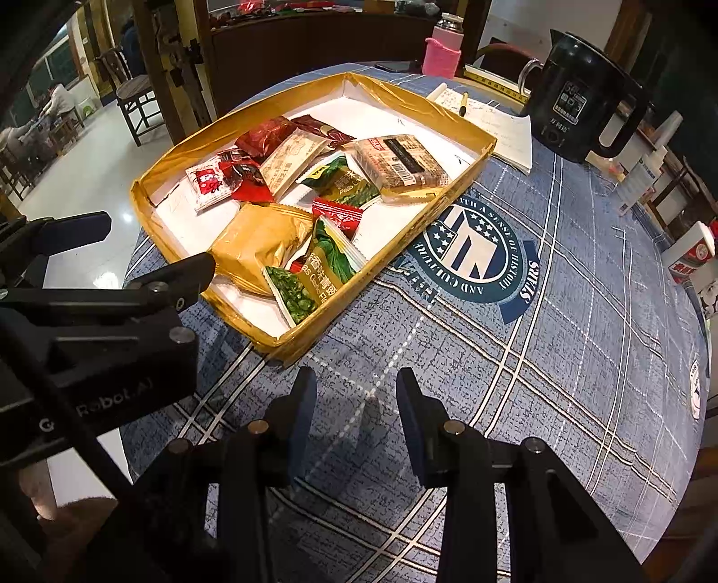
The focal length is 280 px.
straight-line distance the blue plaid tablecloth at x=561, y=359 to point x=446, y=167: 22.3 centimeters
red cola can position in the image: No red cola can in this image
